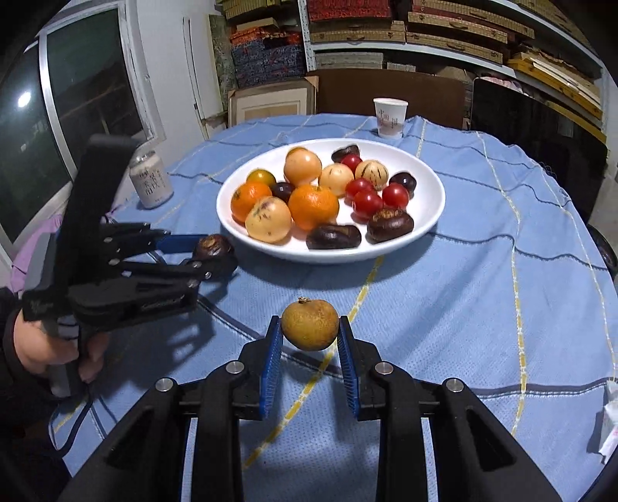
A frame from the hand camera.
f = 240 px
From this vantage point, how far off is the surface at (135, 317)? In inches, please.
approximately 4.0 inches
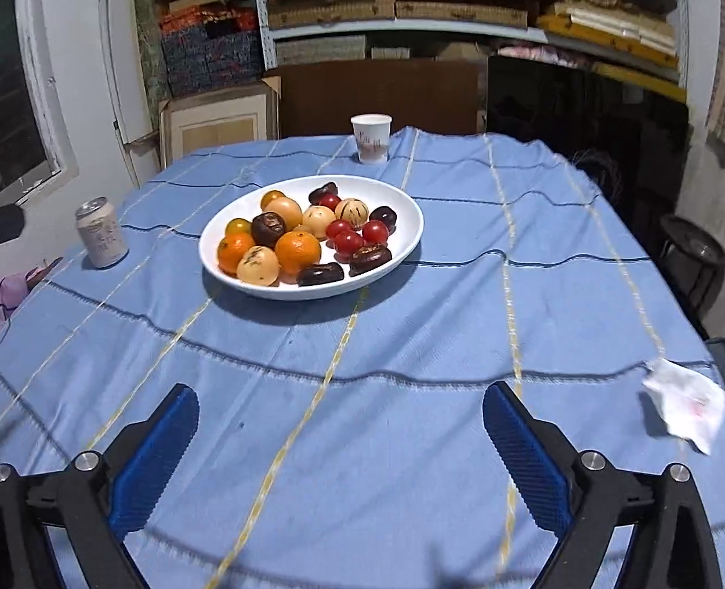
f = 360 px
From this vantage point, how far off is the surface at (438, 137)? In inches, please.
approximately 28.8 inches
